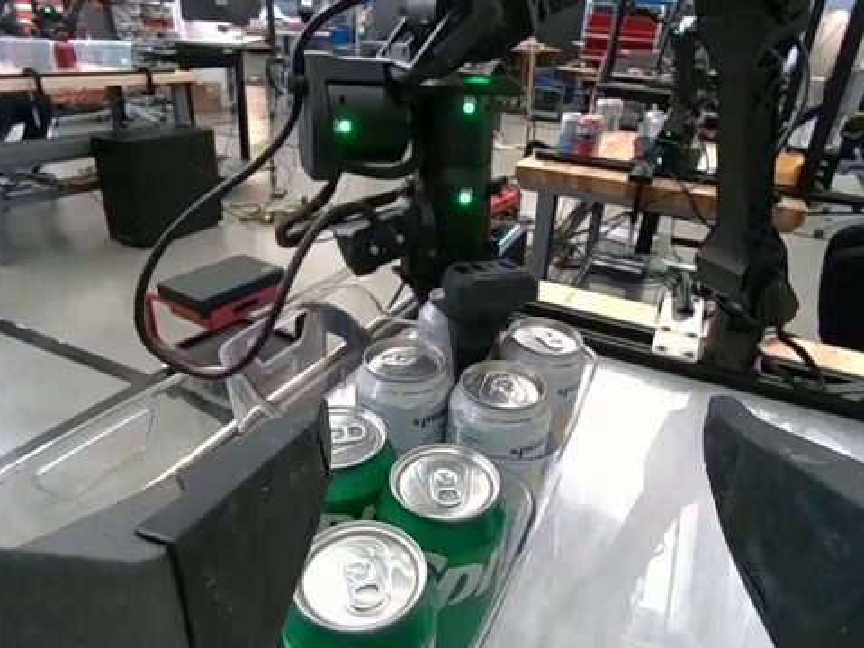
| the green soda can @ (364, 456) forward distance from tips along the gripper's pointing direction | 16.0 centimetres |
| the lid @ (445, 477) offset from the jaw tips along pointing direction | 14.7 centimetres |
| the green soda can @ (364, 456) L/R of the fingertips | Left |
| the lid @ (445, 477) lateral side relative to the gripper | Left |
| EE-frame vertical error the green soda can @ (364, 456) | 10.7 centimetres down |
